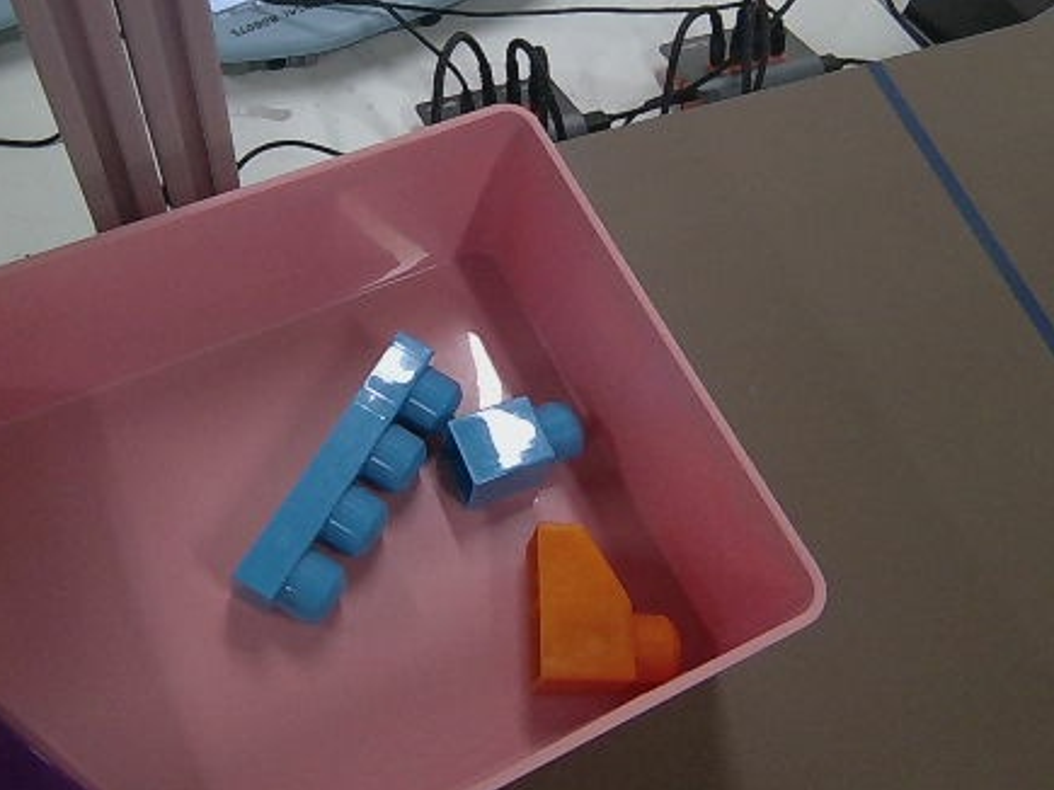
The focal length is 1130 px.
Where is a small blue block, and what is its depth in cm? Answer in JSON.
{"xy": [505, 447], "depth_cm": 47.5}
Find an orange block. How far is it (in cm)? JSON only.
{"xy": [597, 645], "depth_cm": 44.0}
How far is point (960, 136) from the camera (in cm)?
63.6
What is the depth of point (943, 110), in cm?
64.4
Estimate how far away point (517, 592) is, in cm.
47.7
